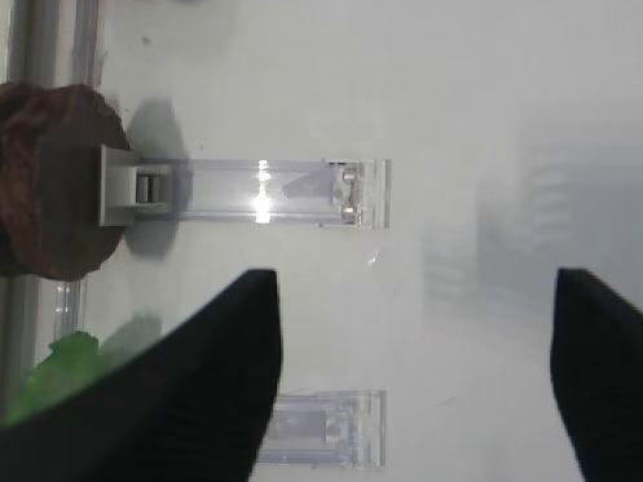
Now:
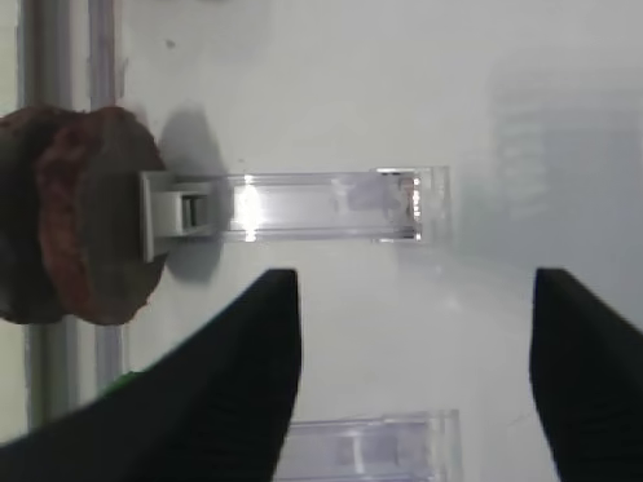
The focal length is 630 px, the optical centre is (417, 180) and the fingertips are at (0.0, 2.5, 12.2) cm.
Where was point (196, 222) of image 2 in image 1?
[152, 199]
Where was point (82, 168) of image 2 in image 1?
[42, 132]
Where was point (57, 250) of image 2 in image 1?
[13, 201]
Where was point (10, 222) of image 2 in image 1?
out of view
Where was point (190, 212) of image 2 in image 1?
[148, 189]
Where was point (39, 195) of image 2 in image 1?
[3, 152]
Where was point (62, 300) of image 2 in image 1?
[15, 249]
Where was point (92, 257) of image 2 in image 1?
[44, 211]
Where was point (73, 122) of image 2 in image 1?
[43, 94]
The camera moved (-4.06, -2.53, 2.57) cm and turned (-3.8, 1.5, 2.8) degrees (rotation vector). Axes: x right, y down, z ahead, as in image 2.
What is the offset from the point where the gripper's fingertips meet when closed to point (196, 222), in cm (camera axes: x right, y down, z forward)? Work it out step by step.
Same point in image 1: (152, 199)
Lens distortion: small
Corrected for the turn = (152, 199) rotated by (3.8, -1.5, -2.8) degrees = (133, 171)
Parallax in x = 133 - 196 = -63 px
Pixels from centre = 133 - 417 = -284 px
Depth = (focal length × move right - pixels from centre × move ahead) / parallax = (630 × (-4.06) - (-284) × 2.57) / (-63) = (-2557.8 - (-729.88)) / (-63) = -1827.92 / (-63) = 29.0 cm
Right of the camera = (x - centre x) × depth / focal length = (196 - 417) × 29.0 / 630 = -10.2 cm
Down from the camera = (y - centre y) × depth / focal length = (222 - 180) × 29.0 / 630 = 1.9 cm
From the fingertips = (right, down, depth) - fingertips = (-10.2, 1.9, 29.0) - (0.0, 2.5, 12.2) = (-10.2, -0.6, 16.8) cm
Between the fingers? no
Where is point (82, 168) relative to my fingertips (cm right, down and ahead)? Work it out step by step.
Same point in image 1: (42, 132)
Lens distortion: small
Corrected for the turn = (42, 132) rotated by (3.8, -1.5, -2.8) degrees = (14, 108)
Parallax in x = 14 - 82 = -68 px
Pixels from centre = 14 - 417 = -403 px
Depth = (focal length × move right - pixels from centre × move ahead) / parallax = (630 × (-4.06) - (-403) × 2.57) / (-68) = (-2557.8 - (-1035.71)) / (-68) = -1522.09 / (-68) = 22.4 cm
Right of the camera = (x - centre x) × depth / focal length = (82 - 417) × 22.4 / 630 = -11.9 cm
Down from the camera = (y - centre y) × depth / focal length = (168 - 180) × 22.4 / 630 = -0.4 cm
From the fingertips = (right, down, depth) - fingertips = (-11.9, -0.4, 22.4) - (0.0, 2.5, 12.2) = (-11.9, -2.9, 10.2) cm
Between the fingers? no
